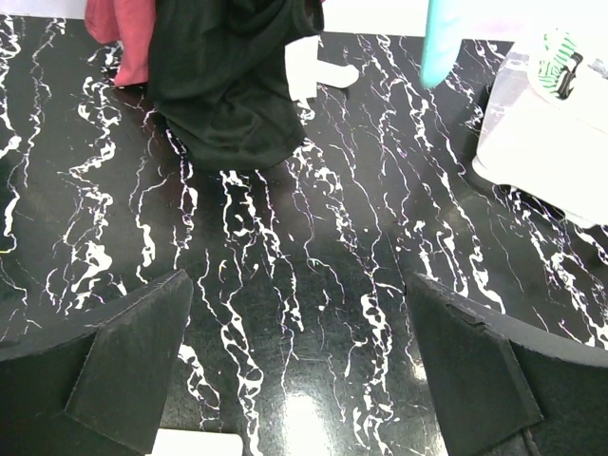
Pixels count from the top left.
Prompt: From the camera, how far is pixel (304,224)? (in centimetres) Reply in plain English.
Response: Roughly 47.7 centimetres from the viewpoint.

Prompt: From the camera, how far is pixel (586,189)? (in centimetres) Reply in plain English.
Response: Roughly 50.9 centimetres from the viewpoint.

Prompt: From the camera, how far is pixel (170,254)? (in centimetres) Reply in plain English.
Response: Roughly 42.2 centimetres from the viewpoint.

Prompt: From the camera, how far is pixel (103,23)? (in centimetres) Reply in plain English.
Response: Roughly 48.3 centimetres from the viewpoint.

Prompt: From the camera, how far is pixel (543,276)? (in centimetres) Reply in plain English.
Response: Roughly 51.6 centimetres from the viewpoint.

